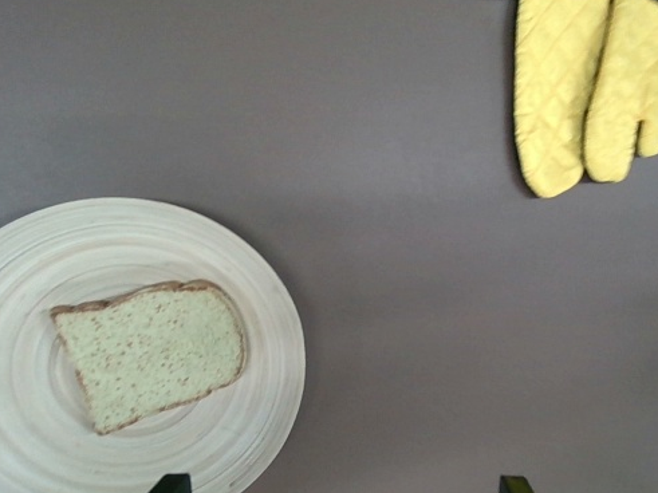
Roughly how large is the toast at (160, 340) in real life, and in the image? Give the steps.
Actual span ≈ 14.2 cm
Endpoints: (76, 373), (237, 311)
Span in the image = √((237 - 76)² + (373 - 311)²) = 173 px
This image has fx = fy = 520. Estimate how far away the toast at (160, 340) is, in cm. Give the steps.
Distance = focal length × actual span / span in the image = 520 × 14.2 / 173 = 42.7 cm
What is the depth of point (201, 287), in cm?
45.4
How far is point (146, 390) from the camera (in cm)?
45.7
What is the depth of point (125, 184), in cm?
45.2
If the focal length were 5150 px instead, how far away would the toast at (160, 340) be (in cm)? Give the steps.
Distance = focal length × actual span / span in the image = 5150 × 14.2 / 173 = 422.7 cm
